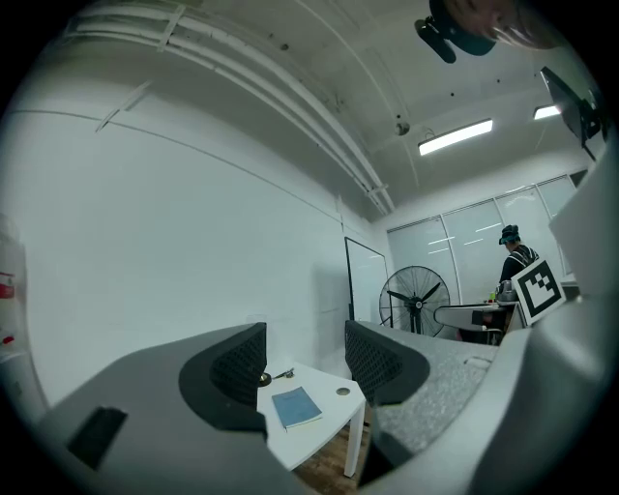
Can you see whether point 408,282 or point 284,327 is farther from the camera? Point 408,282
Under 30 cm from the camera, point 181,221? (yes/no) No
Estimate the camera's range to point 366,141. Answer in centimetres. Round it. 222 cm
